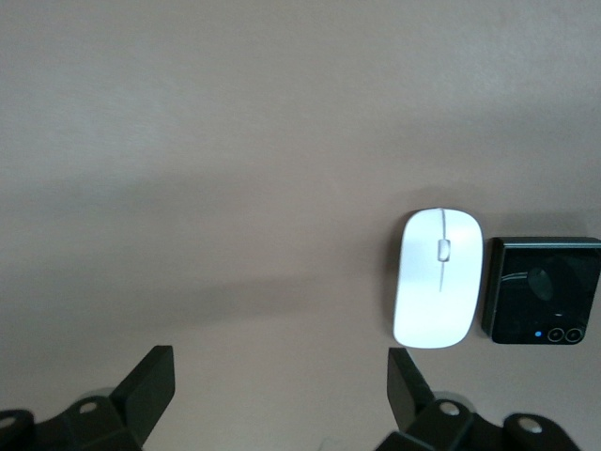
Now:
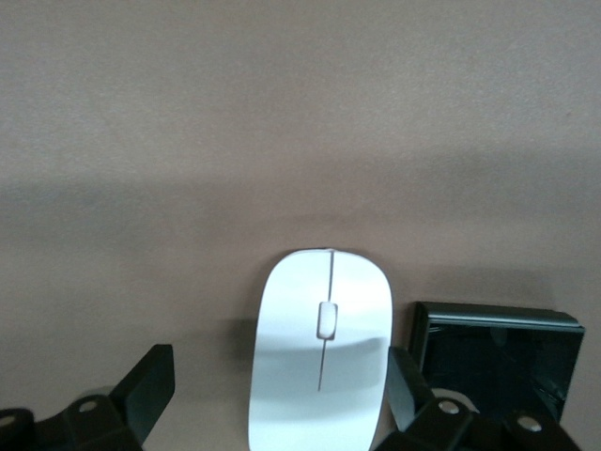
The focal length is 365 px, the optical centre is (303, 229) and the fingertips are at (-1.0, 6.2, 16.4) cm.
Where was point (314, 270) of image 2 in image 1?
[433, 221]
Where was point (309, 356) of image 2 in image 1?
[433, 271]
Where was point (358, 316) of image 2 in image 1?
[462, 246]
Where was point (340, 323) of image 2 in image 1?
[452, 251]
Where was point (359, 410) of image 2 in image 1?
[463, 304]
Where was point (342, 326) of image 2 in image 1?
[453, 253]
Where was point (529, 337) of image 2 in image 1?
[569, 254]
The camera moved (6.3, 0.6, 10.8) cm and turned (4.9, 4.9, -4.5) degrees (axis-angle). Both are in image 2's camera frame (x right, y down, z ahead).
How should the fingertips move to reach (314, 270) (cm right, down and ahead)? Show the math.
Same point in image 1: (433, 221)
Lens distortion: small
Corrected for the turn = (433, 221) rotated by (-4.9, -4.9, 4.5) degrees = (398, 261)
Disparity in x = 398 − 314 = 84 px
Pixels from centre = 398 − 303 = 95 px
Depth = (focal length × move right − pixels from centre × move ahead) / disparity = (365 × 6.3 − 95 × 10.8) / 84 = (2299.5 − 1026) / 84 = 1273.5 / 84 = 15.2 cm
Right of the camera = (x − centre x) × depth / focal length = (314 − 303) × 15.2 / 365 = 0.5 cm
Down from the camera = (y − centre y) × depth / focal length = (270 − 229) × 15.2 / 365 = 1.7 cm
From the fingertips = (right, down, depth) − fingertips = (0.5, 1.7, 15.2) − (-1.0, 6.2, 16.4) = (1.5, -4.5, -1.2) cm
Between the fingers? no
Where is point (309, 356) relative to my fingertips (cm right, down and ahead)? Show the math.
Same point in image 1: (433, 271)
Lens distortion: small
Corrected for the turn = (433, 271) rotated by (-4.9, -4.9, 4.5) degrees = (396, 310)
Disparity in x = 396 − 309 = 87 px
Pixels from centre = 396 − 303 = 93 px
Depth = (focal length × move right − pixels from centre × move ahead) / disparity = (365 × 6.3 − 93 × 10.8) / 87 = (2299.5 − 1004.4) / 87 = 1295.1 / 87 = 14.9 cm
Right of the camera = (x − centre x) × depth / focal length = (309 − 303) × 14.9 / 365 = 0.2 cm
Down from the camera = (y − centre y) × depth / focal length = (356 − 229) × 14.9 / 365 = 5.2 cm
From the fingertips = (right, down, depth) − fingertips = (0.2, 5.2, 14.9) − (-1.0, 6.2, 16.4) = (1.2, -1.0, -1.5) cm
Between the fingers? maybe
